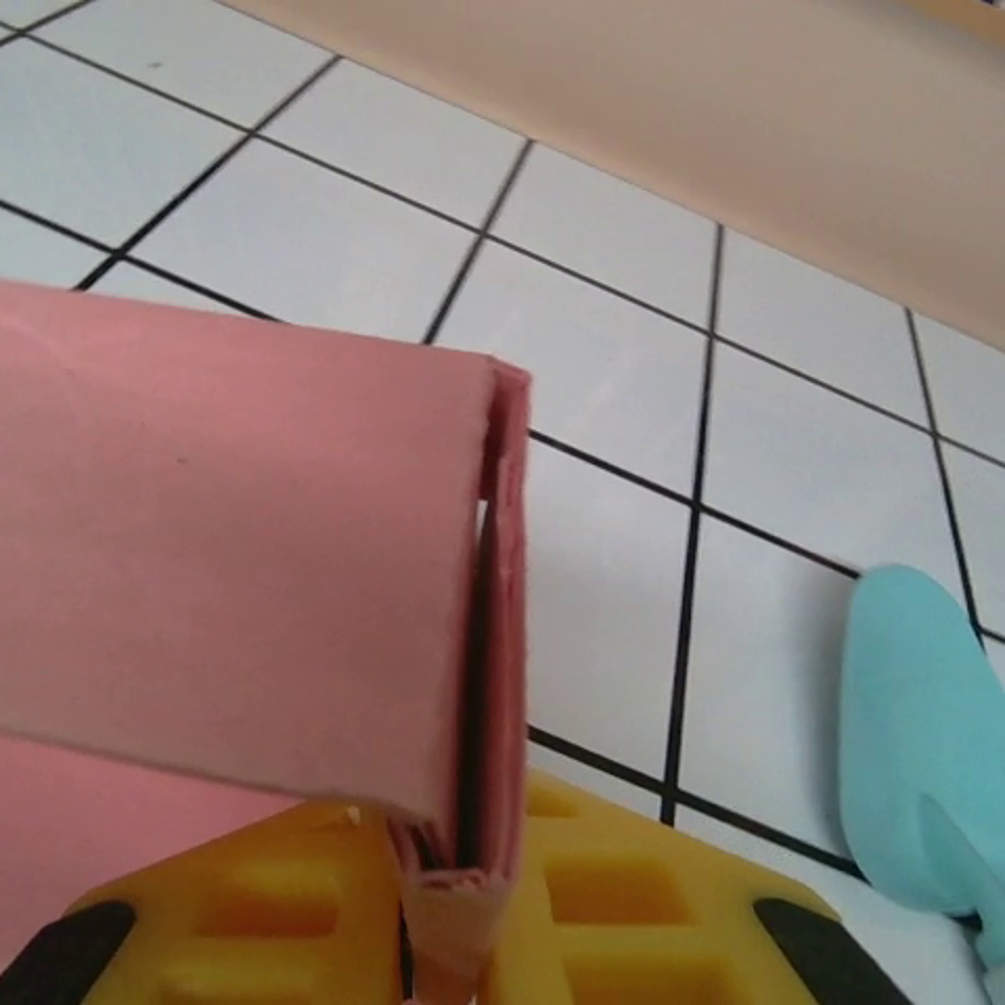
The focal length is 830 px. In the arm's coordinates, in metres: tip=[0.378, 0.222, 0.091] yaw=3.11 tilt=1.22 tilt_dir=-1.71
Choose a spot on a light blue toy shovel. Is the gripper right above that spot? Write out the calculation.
Light blue toy shovel: at (959, 825)
Going straight down, the gripper lands at: (318, 986)
Offset right in the picture ~ 0.153 m
Offset up in the picture ~ 0.040 m
Picture right, in the arm's axes = (cos(yaw), sin(yaw)) = (cos(3.11), sin(3.11)) = (-1.000, 0.032)
Picture up, in the arm's axes = (-sin(yaw), cos(yaw)) = (-0.032, -1.000)
Move = offset right * picture right + offset up * picture up = 0.153 * (-1.000, 0.032) + 0.040 * (-0.032, -1.000) = (-0.154, -0.035) m
Target = tip + move = (0.378, 0.222) + (-0.154, -0.035) = (0.224, 0.187) m
Length of the move = sqrt((-0.154)**2 + (-0.035)**2) = 0.158 m
Lined up (within 0.02 m)? 0.158 >= 0.02, so no
